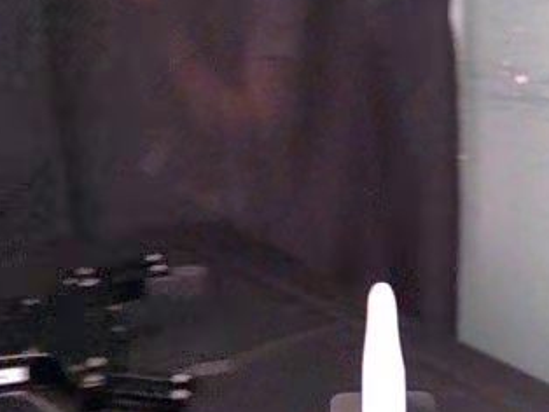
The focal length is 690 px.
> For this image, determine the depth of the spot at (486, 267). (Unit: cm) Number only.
92.6
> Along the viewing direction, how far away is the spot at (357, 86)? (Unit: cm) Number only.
88.8
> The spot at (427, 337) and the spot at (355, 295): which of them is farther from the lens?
spot at (355, 295)
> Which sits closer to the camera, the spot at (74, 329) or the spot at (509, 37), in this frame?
spot at (74, 329)
